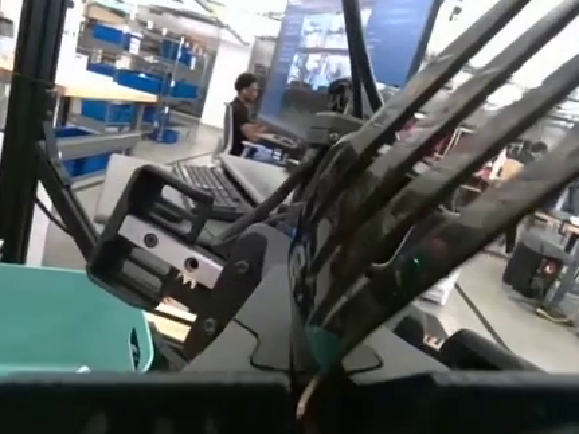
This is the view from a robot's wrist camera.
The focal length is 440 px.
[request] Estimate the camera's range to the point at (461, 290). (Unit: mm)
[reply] 4118 mm
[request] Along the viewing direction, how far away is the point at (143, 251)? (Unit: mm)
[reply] 182 mm
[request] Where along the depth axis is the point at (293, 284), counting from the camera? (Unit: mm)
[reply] 93 mm
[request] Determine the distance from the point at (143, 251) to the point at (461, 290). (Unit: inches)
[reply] 169.5 in
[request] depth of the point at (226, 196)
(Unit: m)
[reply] 1.056 m
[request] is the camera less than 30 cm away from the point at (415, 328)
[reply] yes
